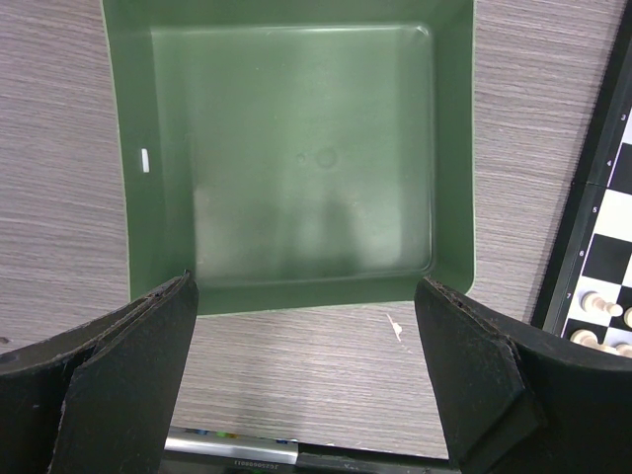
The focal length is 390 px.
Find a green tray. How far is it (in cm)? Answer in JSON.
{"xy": [294, 132], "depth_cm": 26.6}
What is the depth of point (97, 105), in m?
0.258
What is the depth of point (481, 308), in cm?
10.8
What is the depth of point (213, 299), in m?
0.252
